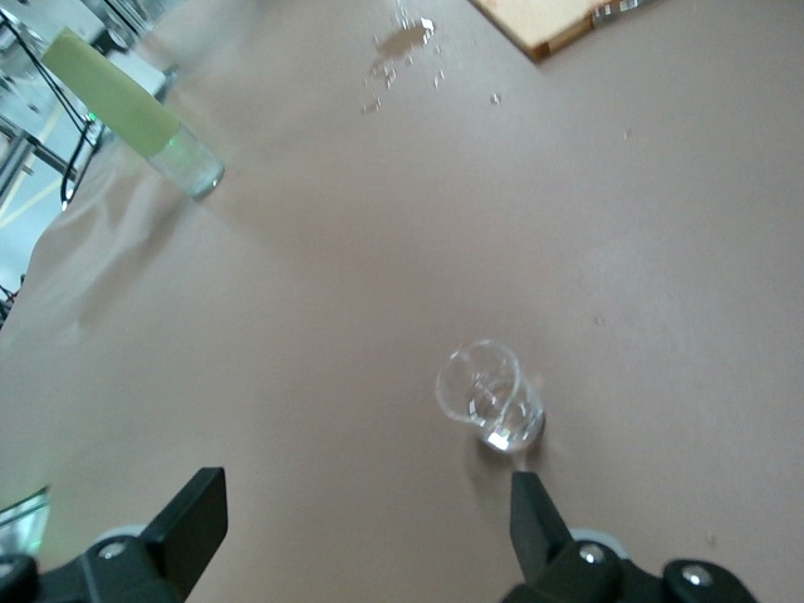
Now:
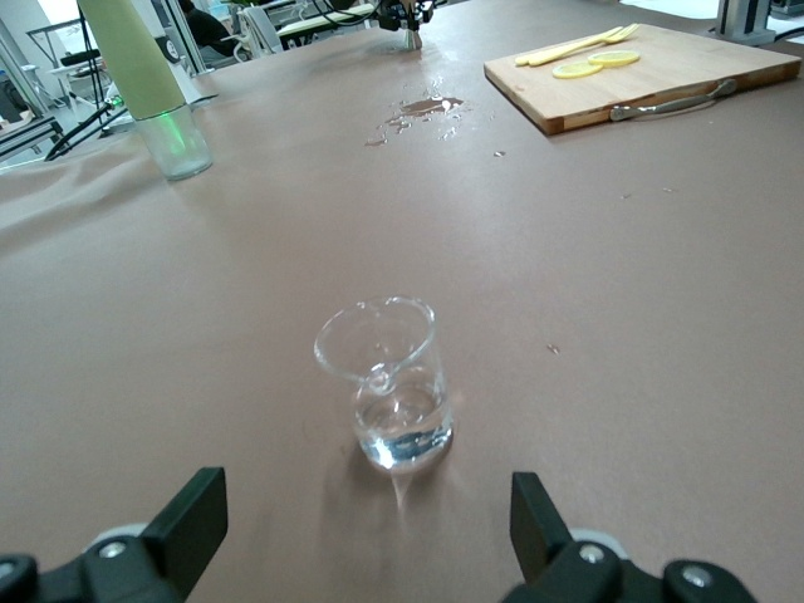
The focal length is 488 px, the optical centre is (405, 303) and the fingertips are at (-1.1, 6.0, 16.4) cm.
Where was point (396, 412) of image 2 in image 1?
[497, 405]
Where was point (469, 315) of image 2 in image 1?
[523, 303]
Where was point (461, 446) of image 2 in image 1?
[553, 419]
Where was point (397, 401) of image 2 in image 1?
[495, 397]
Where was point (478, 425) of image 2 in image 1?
[559, 399]
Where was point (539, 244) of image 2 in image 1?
[562, 210]
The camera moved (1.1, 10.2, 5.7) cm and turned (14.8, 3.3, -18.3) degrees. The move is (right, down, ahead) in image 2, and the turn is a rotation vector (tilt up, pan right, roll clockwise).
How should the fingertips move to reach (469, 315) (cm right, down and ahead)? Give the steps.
In image 1: (523, 303)
Lens distortion: small
Without the rotation = (523, 303) rotated by (-14.8, -3.3, 18.3) degrees = (472, 463)
Disparity in y = 463 − 315 = 148 px
Pixels from centre = 463 − 303 = 160 px
Depth = (focal length × move down − pixels from centre × move ahead) / disparity = (488 × 10.2 − 160 × 5.7) / 148 = (4977.6 − 912) / 148 = 4065.6 / 148 = 27.5 cm
Right of the camera = (x − centre x) × depth / focal length = (469 − 405) × 27.5 / 488 = 3.6 cm
Down from the camera = (y − centre y) × depth / focal length = (315 − 303) × 27.5 / 488 = 0.7 cm
Offset = (right, down, depth) − fingertips = (3.6, 0.7, 27.5) − (-1.1, 6.0, 16.4) = (4.7, -5.3, 11.1) cm
Between the fingers? no
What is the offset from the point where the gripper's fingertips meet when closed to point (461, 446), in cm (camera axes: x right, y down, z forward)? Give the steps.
In image 1: (553, 419)
Lens distortion: small
Without the rotation = (553, 419) rotated by (-14.8, -3.3, 18.3) degrees = (469, 602)
Disparity in y = 602 − 446 = 156 px
Pixels from centre = 602 − 303 = 299 px
Depth = (focal length × move down − pixels from centre × move ahead) / disparity = (488 × 10.2 − 299 × 5.7) / 156 = (4977.6 − 1704.3) / 156 = 3273.3 / 156 = 21.0 cm
Right of the camera = (x − centre x) × depth / focal length = (461 − 405) × 21.0 / 488 = 2.4 cm
Down from the camera = (y − centre y) × depth / focal length = (446 − 303) × 21.0 / 488 = 6.2 cm
Offset = (right, down, depth) − fingertips = (2.4, 6.2, 21.0) − (-1.1, 6.0, 16.4) = (3.5, 0.2, 4.6) cm
Between the fingers? no
